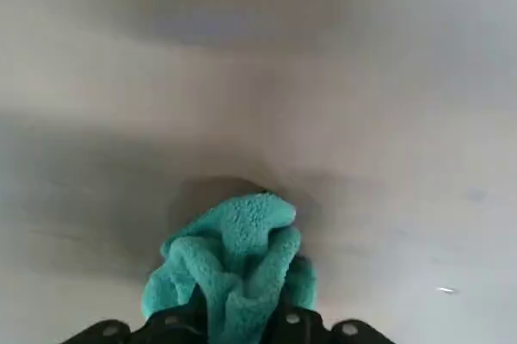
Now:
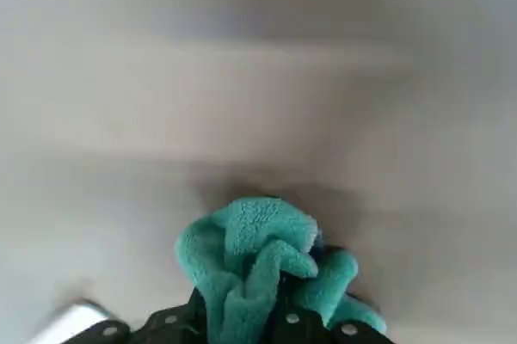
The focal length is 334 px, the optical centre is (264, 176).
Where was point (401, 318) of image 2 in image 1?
[20, 258]
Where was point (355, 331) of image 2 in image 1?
on the gripper
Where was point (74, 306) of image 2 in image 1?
out of view
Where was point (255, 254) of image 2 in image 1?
moved
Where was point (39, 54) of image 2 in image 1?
out of view
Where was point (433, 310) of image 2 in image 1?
[44, 247]
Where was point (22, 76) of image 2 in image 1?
out of view
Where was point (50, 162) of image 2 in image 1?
out of view
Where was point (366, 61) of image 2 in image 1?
out of view
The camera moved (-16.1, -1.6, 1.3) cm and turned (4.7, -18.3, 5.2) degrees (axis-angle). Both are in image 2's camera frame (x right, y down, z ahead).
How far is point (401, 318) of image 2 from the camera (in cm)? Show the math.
Match in image 1: (20, 258)
Lens distortion: small
With the camera's turn undone = (20, 258) rotated by (-4.7, 18.3, -5.2) degrees = (161, 288)
Shift in x = 161 - 401 = -240 px
Pixels from centre = 161 - 264 = -103 px
Depth = (focal length · move right - pixels from centre · move ahead) / shift = (334 · (-16.1) - (-103) · 1.3) / (-240) = (-5377.4 - (-133.9)) / (-240) = -5243.5 / (-240) = 21.8 cm
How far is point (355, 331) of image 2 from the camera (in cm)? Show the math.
Match in image 1: it moves with the camera, so can't triangulate
Estimated depth ≈ 9.8 cm
